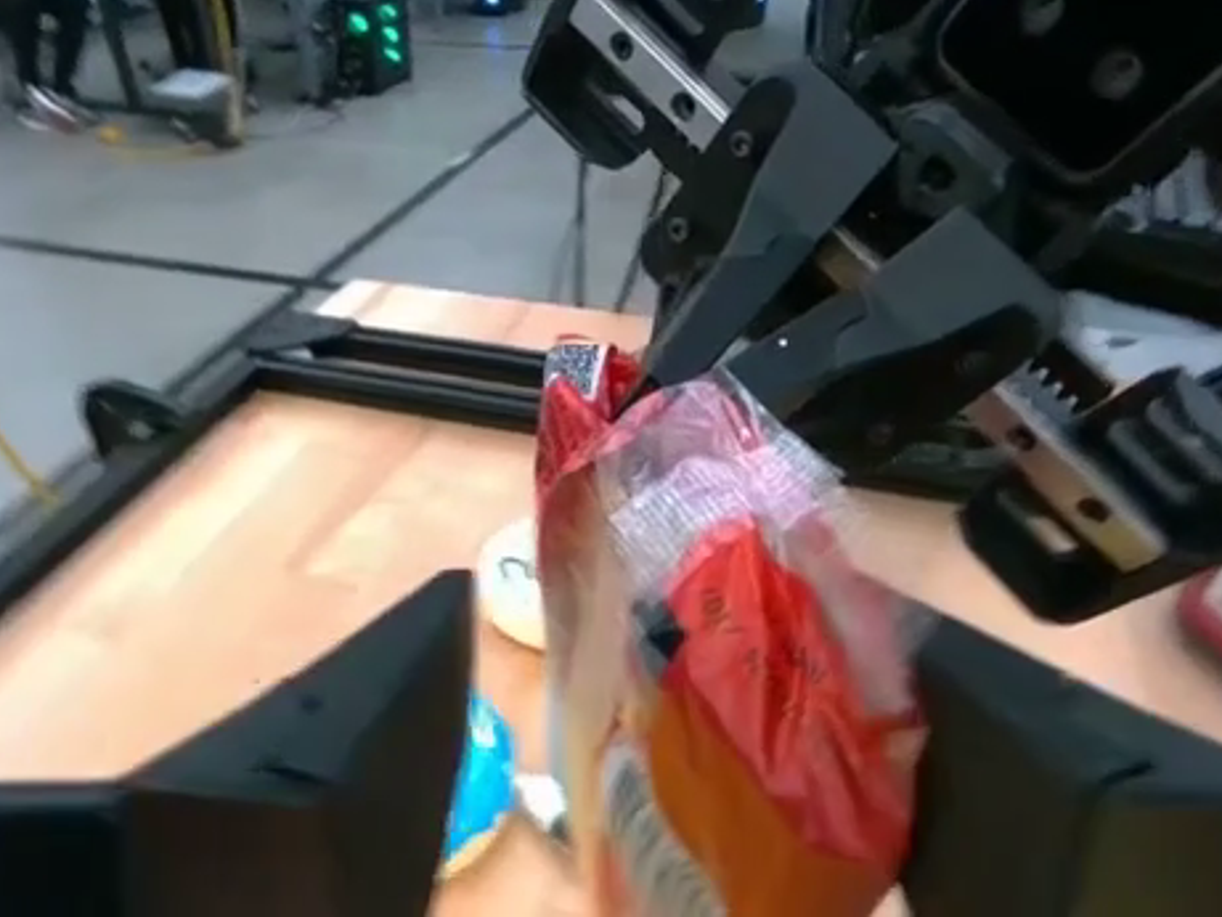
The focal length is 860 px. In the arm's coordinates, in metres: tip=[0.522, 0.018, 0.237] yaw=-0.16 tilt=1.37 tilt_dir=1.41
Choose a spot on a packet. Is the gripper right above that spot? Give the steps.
Packet: at (740, 655)
Going straight down, the gripper lands at: (642, 599)
Error right in the picture: about 0.007 m
Error up in the picture: about -0.021 m
Picture right, in the arm's axes = (cos(yaw), sin(yaw)) = (cos(-0.16), sin(-0.16)) = (0.987, -0.159)
Picture up, in the arm's axes = (-sin(yaw), cos(yaw)) = (0.159, 0.987)
Move = error right * picture right + error up * picture up = 0.007 * (0.987, -0.159) + (-0.021) * (0.159, 0.987) = (0.004, -0.022) m
Goal = tip + move = (0.522, 0.018) + (0.004, -0.022) = (0.526, -0.004) m
Length of the move = sqrt(0.004^2 + (-0.022)^2) = 0.022 m
Lined up (within 0.02 m)? 0.022 >= 0.02, so no
